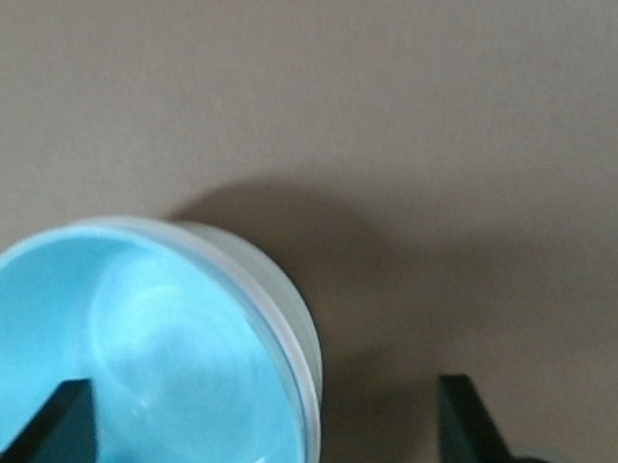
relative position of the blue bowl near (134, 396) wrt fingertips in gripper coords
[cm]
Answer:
5 cm left, 3 cm down, 5 cm forward
